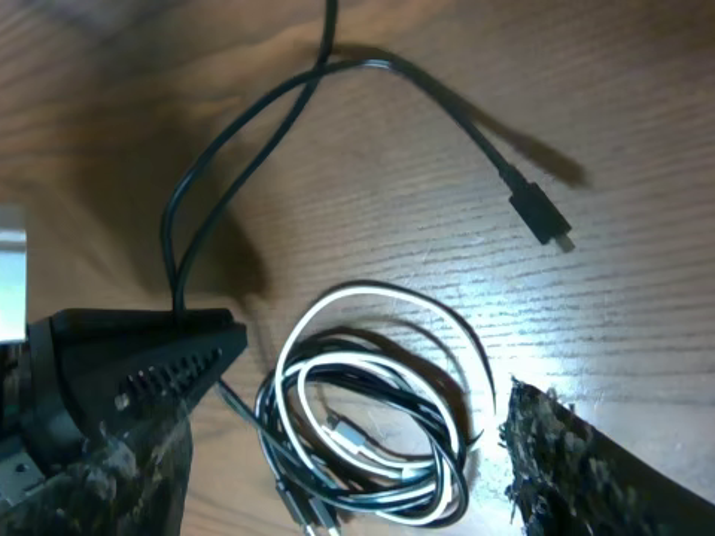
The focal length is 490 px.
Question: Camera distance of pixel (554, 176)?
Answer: 18.3 centimeters.

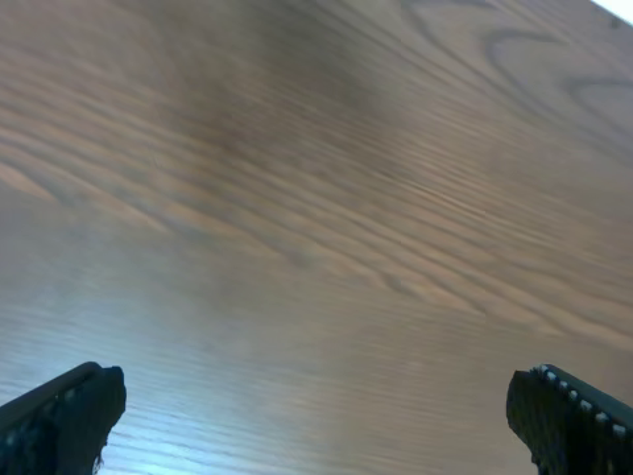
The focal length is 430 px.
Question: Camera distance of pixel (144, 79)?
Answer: 29.9 centimeters.

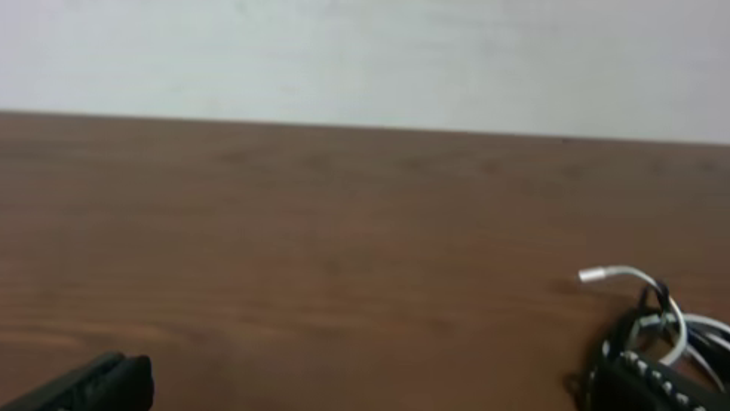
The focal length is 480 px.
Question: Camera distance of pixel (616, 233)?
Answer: 47.0 centimeters.

